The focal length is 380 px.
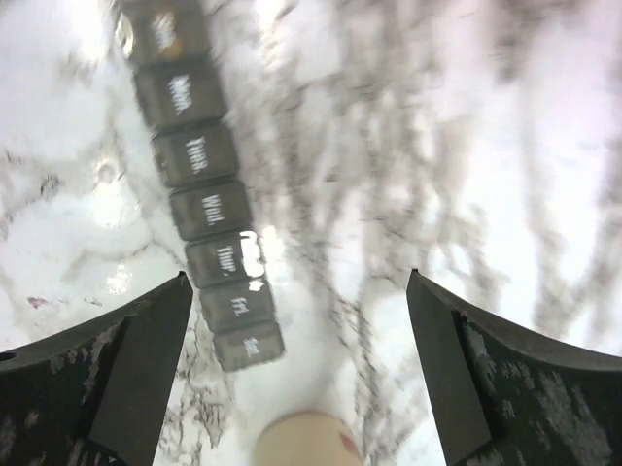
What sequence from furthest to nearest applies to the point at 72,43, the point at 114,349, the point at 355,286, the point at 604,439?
the point at 355,286, the point at 72,43, the point at 114,349, the point at 604,439

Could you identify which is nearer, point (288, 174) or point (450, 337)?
point (450, 337)

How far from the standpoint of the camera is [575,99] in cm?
24.3

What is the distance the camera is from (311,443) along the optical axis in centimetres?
24.8

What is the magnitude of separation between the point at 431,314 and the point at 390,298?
14.5 cm

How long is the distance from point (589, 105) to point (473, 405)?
24.7cm

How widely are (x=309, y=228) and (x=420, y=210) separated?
0.07 meters

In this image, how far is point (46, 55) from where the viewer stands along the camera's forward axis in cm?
18.0

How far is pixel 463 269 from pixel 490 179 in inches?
2.53

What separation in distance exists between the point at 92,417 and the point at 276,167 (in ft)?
0.52

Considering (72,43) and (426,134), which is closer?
(72,43)

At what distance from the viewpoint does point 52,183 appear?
198mm

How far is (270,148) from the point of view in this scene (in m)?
0.21

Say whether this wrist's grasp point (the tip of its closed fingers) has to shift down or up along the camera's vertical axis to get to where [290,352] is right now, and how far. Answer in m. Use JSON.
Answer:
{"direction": "down", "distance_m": 0.061}

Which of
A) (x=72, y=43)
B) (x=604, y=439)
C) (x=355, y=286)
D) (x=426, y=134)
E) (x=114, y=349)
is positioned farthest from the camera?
(x=355, y=286)

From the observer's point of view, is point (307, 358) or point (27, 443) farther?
point (307, 358)

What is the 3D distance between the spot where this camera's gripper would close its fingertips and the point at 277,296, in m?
0.10

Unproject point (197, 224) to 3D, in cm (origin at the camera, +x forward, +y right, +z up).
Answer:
(19.7, -6.0, 0.5)

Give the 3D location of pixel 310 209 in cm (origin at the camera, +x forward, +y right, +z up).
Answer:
(23.1, -0.2, 1.6)

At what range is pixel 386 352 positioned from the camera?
0.28 metres

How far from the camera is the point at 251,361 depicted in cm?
22.9

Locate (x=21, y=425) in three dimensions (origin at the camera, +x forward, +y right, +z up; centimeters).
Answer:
(6.3, -4.9, -3.2)

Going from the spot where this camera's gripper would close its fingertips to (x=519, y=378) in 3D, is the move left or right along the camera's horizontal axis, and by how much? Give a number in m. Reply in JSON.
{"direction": "right", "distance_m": 0.043}

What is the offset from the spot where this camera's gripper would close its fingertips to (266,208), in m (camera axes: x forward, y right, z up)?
(0.076, -0.021, 0.035)

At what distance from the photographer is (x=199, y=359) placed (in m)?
0.25

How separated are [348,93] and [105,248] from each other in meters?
0.16

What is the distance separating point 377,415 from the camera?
0.29 meters
